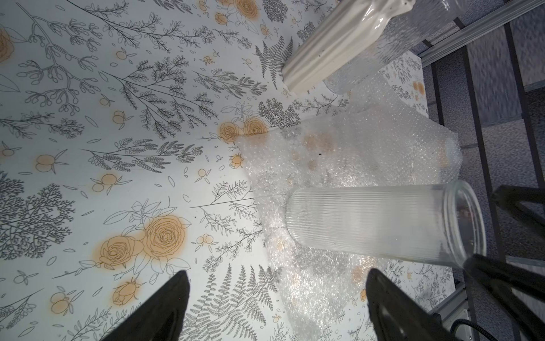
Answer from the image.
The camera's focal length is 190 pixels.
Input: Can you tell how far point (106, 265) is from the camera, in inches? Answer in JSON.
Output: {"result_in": 7.2}
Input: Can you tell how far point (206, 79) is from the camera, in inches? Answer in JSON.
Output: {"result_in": 10.2}
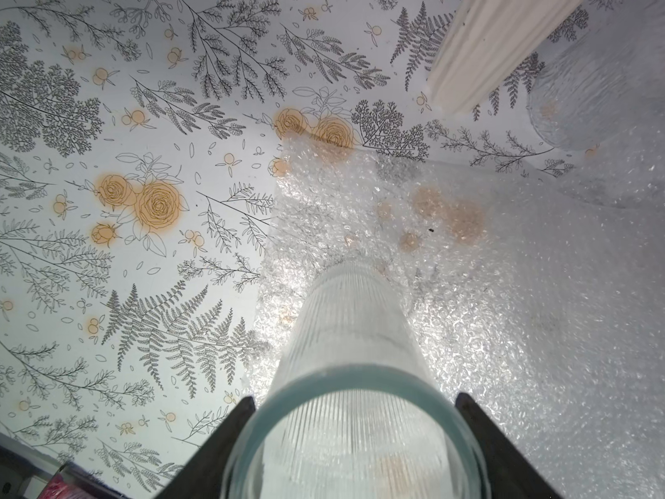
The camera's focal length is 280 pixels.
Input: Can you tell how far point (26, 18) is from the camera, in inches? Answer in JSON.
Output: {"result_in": 10.9}
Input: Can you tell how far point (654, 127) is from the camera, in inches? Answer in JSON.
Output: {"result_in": 9.9}
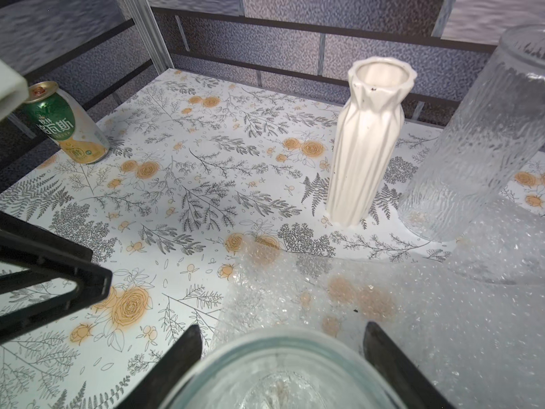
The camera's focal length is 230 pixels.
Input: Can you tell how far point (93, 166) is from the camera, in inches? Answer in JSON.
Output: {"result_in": 16.9}
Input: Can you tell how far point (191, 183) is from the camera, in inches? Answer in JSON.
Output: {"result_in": 15.2}
